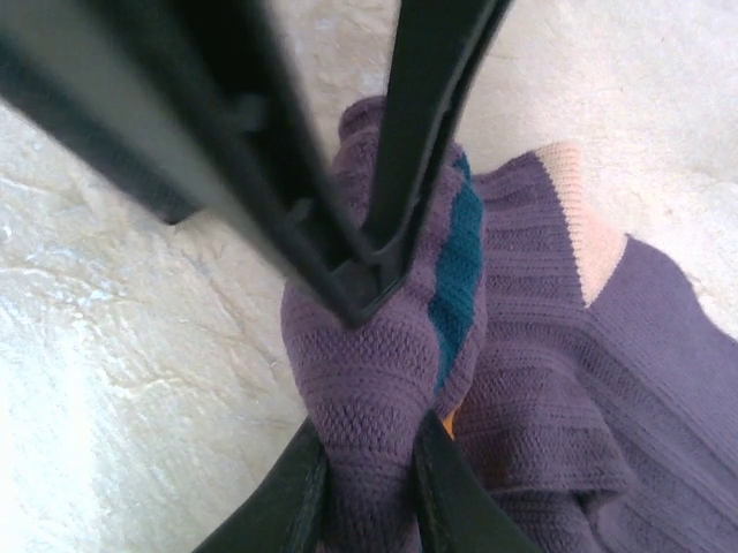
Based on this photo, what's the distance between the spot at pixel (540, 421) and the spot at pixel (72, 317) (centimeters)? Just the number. 10.7
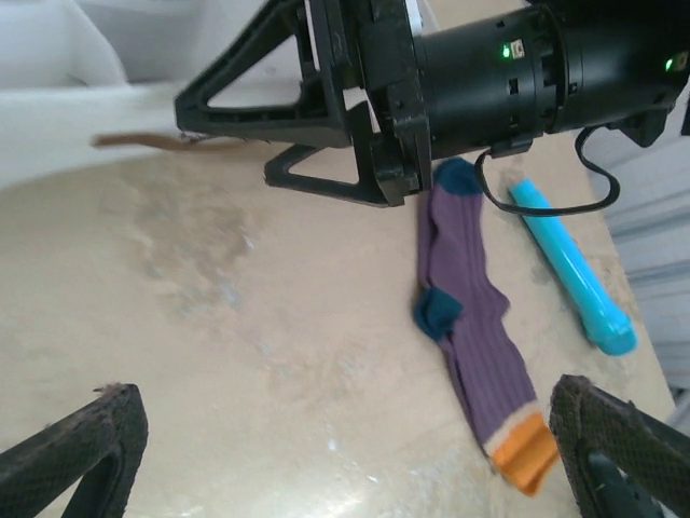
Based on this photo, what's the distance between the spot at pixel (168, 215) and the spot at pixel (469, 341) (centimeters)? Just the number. 27.9
